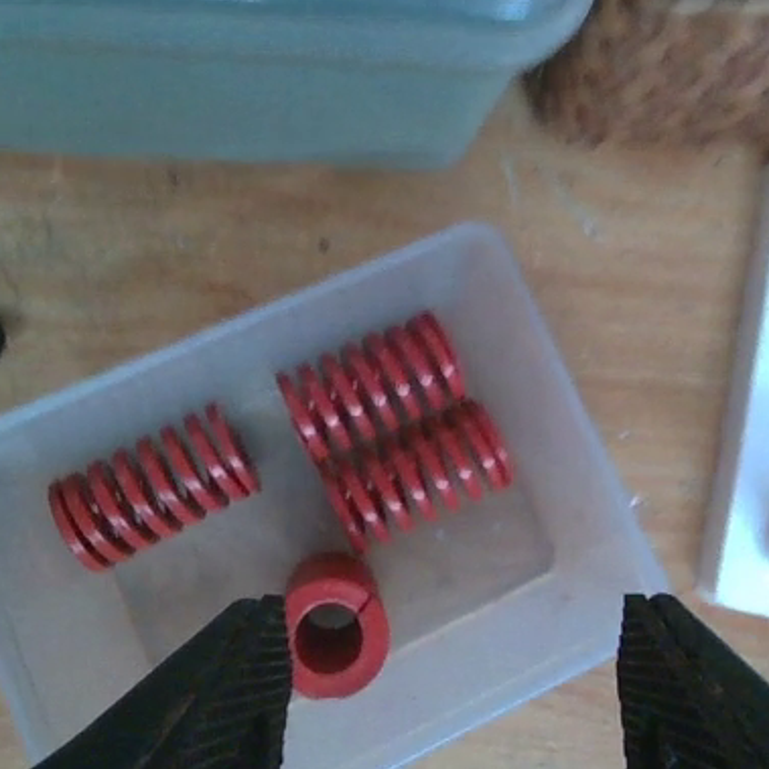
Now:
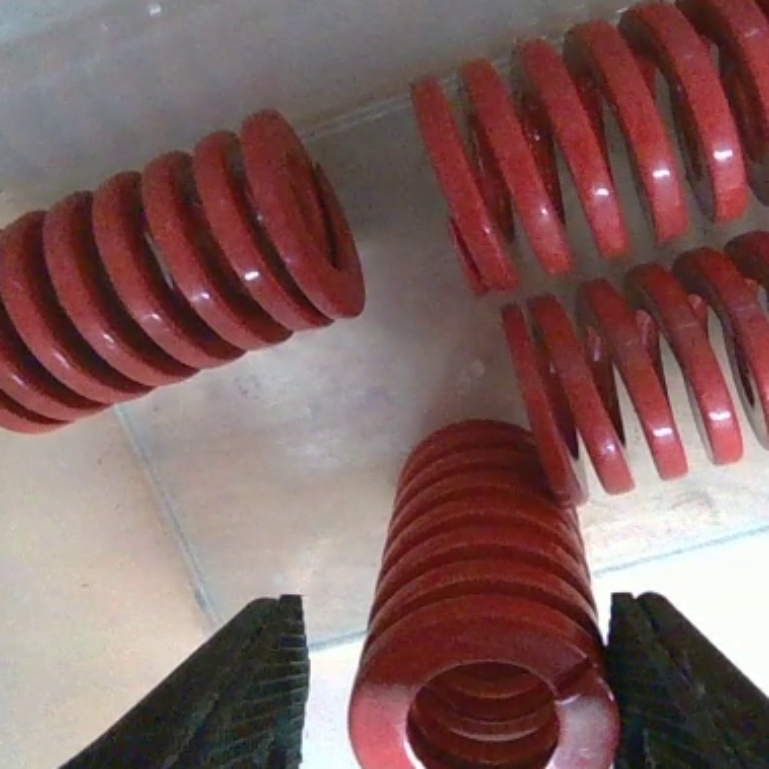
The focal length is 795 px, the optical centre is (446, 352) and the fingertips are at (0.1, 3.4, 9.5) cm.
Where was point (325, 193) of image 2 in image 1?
[241, 441]
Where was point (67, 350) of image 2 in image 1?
[127, 517]
